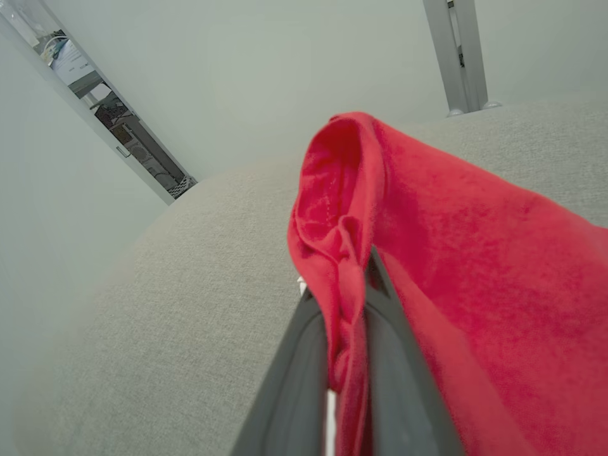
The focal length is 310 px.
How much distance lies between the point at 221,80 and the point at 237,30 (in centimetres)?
15.6

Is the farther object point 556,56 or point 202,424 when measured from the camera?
point 556,56

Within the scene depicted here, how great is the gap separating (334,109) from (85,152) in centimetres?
64.6

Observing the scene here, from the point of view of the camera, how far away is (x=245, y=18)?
68.8cm

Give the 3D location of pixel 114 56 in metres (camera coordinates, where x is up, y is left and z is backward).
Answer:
(0.506, 0.554, -0.954)

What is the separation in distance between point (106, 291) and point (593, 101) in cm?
62.7

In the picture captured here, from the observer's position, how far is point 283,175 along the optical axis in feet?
1.48

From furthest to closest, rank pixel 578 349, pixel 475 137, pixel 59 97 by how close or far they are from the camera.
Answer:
1. pixel 59 97
2. pixel 475 137
3. pixel 578 349

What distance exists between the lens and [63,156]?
80.5 cm

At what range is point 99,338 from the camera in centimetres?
38.8

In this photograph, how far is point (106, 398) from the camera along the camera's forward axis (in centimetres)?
30.8

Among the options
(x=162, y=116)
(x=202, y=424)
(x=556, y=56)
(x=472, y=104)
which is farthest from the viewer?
(x=162, y=116)

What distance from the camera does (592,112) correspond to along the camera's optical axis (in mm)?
245

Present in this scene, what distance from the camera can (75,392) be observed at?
1.126ft

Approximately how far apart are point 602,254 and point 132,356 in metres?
0.39

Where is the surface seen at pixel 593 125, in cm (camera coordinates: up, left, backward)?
(8.6, -24.1, -23.1)

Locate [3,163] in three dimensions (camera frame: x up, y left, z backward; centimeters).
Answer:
(14.0, 64.4, -70.8)

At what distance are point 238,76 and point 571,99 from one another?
2.407 feet

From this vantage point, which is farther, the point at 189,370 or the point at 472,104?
the point at 472,104

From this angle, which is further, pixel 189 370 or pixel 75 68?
pixel 75 68

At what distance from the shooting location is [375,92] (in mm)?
673

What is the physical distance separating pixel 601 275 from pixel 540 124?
0.20 meters

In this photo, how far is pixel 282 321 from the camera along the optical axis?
9.68 inches
